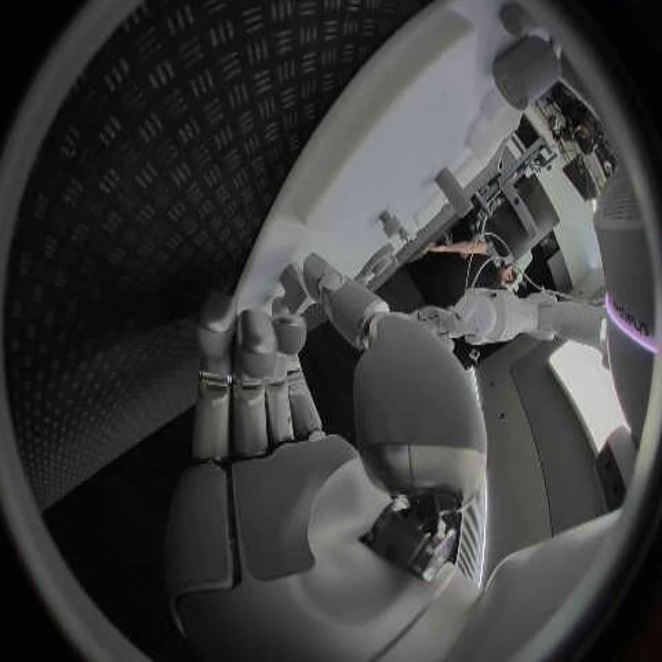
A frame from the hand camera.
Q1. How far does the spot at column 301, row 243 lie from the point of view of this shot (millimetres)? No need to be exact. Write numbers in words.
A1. One hundred nine millimetres

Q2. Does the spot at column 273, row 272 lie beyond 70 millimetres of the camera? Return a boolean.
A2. True

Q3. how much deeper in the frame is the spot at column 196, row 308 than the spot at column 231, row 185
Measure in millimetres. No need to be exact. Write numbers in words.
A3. Thirty-seven millimetres

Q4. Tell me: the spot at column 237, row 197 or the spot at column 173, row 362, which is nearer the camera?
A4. The spot at column 237, row 197

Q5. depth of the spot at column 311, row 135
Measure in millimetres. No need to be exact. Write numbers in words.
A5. Sixty millimetres

